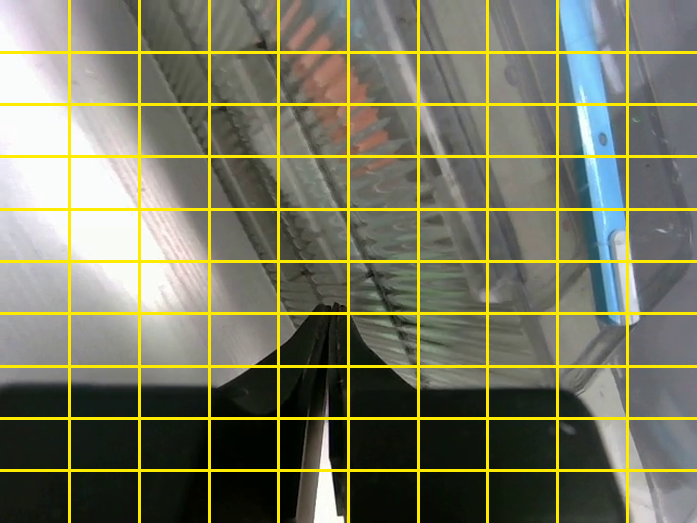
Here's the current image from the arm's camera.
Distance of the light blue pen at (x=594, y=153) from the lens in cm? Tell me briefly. It's roughly 14.7 cm from the lens.
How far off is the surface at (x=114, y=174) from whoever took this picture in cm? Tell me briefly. Maybe 18.6 cm.
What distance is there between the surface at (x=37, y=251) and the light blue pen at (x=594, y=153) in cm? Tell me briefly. Estimated: 21.7 cm.
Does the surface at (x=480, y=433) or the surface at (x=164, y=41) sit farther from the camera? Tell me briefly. The surface at (x=164, y=41) is more distant.
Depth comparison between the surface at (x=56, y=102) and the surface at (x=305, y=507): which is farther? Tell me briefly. The surface at (x=56, y=102), it's more distant.
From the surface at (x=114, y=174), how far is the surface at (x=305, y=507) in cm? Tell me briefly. Somewhere around 16.5 cm.
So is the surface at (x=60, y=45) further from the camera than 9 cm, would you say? Yep.
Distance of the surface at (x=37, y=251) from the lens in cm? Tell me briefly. 17.2 cm.
